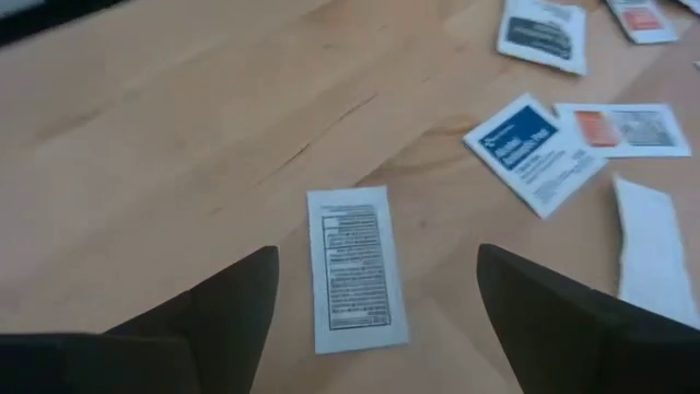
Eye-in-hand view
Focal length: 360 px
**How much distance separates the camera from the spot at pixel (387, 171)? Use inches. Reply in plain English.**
I'd estimate 6.0 inches.

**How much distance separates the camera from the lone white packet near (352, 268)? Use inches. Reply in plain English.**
I'd estimate 5.2 inches.

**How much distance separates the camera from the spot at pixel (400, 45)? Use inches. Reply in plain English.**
I'd estimate 7.2 inches.

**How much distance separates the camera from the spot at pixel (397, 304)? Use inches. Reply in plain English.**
I'd estimate 5.0 inches.

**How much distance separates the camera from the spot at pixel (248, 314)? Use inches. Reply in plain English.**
I'd estimate 3.3 inches.

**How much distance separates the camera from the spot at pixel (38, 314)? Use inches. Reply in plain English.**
I'd estimate 4.5 inches.

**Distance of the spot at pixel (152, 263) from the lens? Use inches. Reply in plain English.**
4.9 inches, roughly.

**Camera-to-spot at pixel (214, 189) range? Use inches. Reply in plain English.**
It's roughly 5.5 inches from the lens.

